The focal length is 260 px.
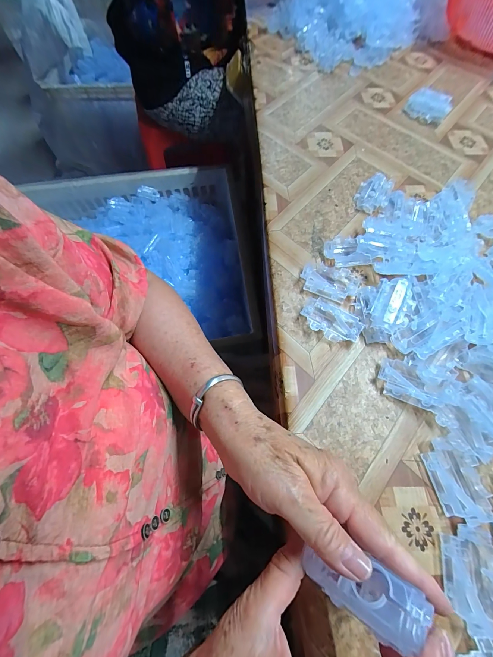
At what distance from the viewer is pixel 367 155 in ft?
1.38

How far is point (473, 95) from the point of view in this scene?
1.564 feet

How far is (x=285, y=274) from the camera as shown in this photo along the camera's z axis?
33.9 cm

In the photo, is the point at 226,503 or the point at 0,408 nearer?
the point at 0,408

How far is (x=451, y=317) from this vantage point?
29.0 cm

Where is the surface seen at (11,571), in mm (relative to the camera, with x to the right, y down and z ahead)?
(-126, 130, 142)

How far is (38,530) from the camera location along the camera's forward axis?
152 millimetres

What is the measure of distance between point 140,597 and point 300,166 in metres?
0.54

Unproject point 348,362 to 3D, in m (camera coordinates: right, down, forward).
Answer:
(0.114, 0.038, 0.293)

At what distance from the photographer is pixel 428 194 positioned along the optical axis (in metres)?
0.39

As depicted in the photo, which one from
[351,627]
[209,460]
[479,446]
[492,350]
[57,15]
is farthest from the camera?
[57,15]

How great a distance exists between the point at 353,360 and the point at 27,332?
0.29m

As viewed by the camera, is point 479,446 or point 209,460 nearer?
point 479,446

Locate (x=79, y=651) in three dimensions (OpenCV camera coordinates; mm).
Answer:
(-105, 204, 167)

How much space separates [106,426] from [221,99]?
823 millimetres

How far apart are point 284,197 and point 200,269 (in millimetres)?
383

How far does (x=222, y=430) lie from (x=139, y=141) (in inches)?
55.53

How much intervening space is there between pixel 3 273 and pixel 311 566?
0.838ft

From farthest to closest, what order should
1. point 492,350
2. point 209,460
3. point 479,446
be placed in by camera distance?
point 209,460, point 492,350, point 479,446

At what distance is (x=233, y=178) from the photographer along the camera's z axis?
0.99 metres

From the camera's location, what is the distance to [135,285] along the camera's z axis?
264mm

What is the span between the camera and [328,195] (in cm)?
38.9

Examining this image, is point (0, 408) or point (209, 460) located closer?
point (0, 408)
